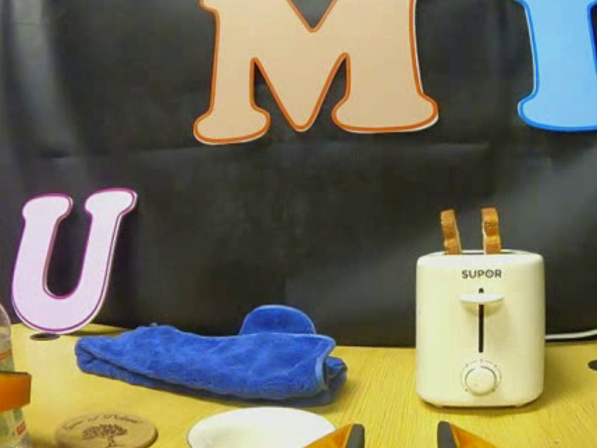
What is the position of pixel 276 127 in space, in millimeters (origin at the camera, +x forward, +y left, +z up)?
(690, 39, 171)

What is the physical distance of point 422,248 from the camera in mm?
656

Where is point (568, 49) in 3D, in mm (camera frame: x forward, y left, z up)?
(555, -400, 319)

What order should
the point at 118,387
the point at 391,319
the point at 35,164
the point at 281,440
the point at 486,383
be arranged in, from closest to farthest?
the point at 281,440
the point at 486,383
the point at 118,387
the point at 391,319
the point at 35,164

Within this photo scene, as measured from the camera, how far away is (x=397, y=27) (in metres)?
0.634

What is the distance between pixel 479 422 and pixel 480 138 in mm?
452

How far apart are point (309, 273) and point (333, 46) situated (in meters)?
0.411

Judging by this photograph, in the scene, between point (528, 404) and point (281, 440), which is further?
point (528, 404)

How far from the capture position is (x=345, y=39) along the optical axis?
65.3 cm

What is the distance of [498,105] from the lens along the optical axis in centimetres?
59.7

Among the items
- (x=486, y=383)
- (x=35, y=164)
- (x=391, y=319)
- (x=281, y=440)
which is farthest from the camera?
(x=35, y=164)

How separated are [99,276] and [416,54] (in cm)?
66.8

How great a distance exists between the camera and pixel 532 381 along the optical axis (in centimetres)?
35.8

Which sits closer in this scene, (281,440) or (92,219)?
(281,440)

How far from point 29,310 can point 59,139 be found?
380 mm

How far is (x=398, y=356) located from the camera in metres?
0.625

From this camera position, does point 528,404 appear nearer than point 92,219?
Yes

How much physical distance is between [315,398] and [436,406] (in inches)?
4.91

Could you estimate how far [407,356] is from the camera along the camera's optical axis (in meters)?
0.621

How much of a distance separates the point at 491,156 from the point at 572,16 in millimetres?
315

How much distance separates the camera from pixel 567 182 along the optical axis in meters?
0.562

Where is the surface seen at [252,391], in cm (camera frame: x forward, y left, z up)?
(41.9, 5.3, -18.7)

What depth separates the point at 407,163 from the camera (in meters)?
0.642
